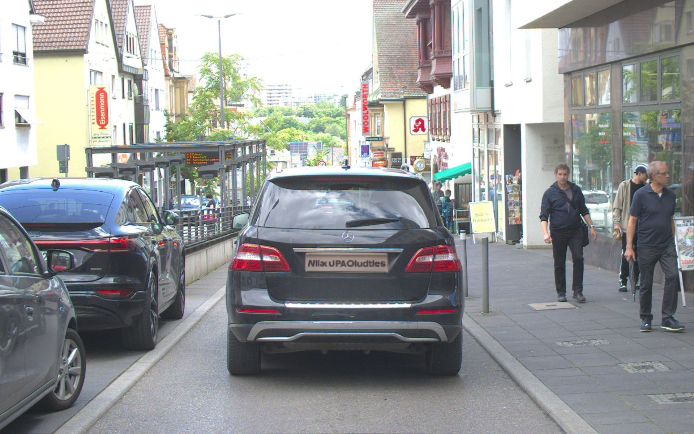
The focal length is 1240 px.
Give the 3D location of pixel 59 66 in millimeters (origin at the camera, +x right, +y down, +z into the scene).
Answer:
(-14039, -7152, 60993)

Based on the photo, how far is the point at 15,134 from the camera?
149 feet

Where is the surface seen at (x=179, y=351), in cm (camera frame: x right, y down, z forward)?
(-155, 130, 1165)

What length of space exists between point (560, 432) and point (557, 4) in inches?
529

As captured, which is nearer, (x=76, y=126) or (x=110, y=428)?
(x=110, y=428)

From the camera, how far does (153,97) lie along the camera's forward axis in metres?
77.5

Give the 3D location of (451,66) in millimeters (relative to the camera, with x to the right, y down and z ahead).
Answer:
(3847, -5221, 44687)

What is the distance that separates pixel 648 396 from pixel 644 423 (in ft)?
3.83

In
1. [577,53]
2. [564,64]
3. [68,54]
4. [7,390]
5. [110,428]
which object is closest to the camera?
[7,390]

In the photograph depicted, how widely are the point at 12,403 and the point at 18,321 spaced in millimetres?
557

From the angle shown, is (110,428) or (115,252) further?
(115,252)

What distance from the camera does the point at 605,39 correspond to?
20.4 metres

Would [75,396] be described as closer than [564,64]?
Yes

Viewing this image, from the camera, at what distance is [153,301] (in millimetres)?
11258

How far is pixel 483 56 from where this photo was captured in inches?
1313

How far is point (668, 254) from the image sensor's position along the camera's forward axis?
1215 cm

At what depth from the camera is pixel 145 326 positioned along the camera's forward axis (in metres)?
11.3

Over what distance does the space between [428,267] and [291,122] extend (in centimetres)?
3957

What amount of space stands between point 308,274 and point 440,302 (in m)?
1.01

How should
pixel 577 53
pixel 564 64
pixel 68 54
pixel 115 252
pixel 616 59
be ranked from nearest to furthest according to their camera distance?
1. pixel 115 252
2. pixel 616 59
3. pixel 577 53
4. pixel 564 64
5. pixel 68 54

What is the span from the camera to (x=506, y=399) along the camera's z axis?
30.4 feet

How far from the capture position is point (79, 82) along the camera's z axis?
61.0 m

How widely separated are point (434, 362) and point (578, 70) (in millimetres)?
13327
